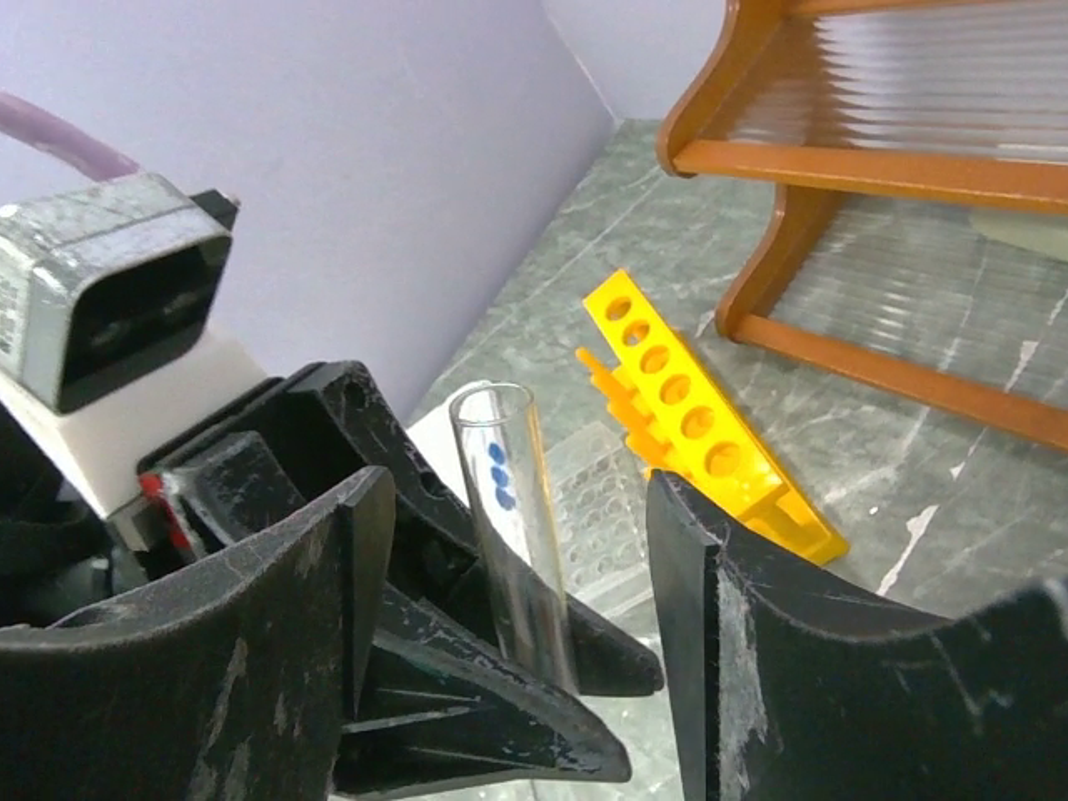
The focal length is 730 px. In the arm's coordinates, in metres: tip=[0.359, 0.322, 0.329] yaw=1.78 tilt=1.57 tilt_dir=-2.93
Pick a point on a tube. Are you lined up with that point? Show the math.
Tube: at (536, 613)
Going straight down, the gripper lands at: (912, 781)
Error right in the image ≈ -0.019 m
Error up in the image ≈ -0.010 m (measured in the arm's xy plane; from this camera angle, the point appears above the landing spot)
Image right, in the arm's axes = (cos(yaw), sin(yaw)) = (cos(1.78), sin(1.78)) = (-0.208, 0.978)
Image up, in the arm's axes = (-sin(yaw), cos(yaw)) = (-0.978, -0.208)
Move = error right · image right + error up · image up = -0.019 · (-0.208, 0.978) + (-0.010) · (-0.978, -0.208) = (0.014, -0.017) m
Goal = tip + move = (0.359, 0.322) + (0.014, -0.017) = (0.373, 0.305) m
Distance to move = √(0.014² + (-0.017)²) = 0.022 m
Lined up (within 0.02 m)? 0.022 ≥ 0.02, so no
